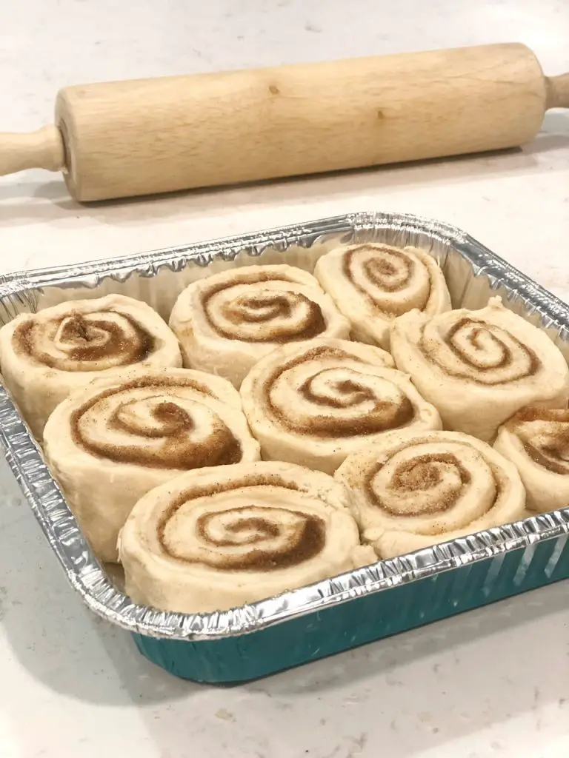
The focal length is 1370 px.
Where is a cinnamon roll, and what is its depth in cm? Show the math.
Pixel: (238, 537)
Opposite edges: (121, 556), (351, 517)
Span in the image = √((351 - 121)² + (556 - 517)²) = 233 px
Physical span ≈ 7.5 cm
Depth = focal length × physical span / span in the image = 1370 × 7.5 / 233 = 44.1 cm
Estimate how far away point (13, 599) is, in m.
0.466
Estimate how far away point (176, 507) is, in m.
0.456
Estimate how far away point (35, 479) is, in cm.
45.5
